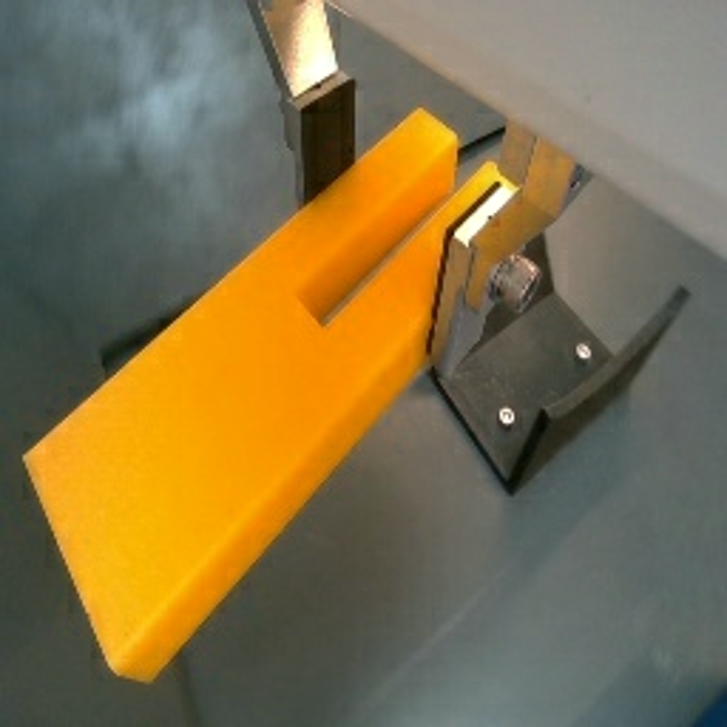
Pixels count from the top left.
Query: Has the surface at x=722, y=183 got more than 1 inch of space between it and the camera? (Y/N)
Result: Y.
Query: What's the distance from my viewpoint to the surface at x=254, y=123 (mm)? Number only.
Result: 359
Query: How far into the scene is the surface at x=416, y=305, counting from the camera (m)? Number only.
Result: 0.133
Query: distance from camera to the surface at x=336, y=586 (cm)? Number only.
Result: 26.2
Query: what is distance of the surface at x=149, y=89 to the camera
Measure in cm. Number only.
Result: 32.8
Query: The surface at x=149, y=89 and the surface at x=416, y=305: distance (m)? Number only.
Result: 0.296
